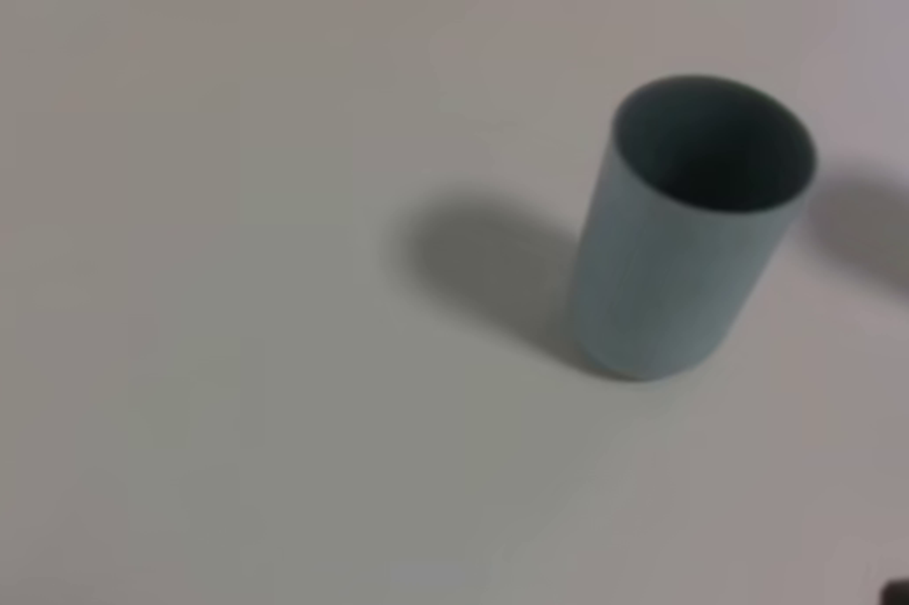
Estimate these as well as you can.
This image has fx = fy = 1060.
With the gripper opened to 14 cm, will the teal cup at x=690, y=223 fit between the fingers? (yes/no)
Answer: Yes
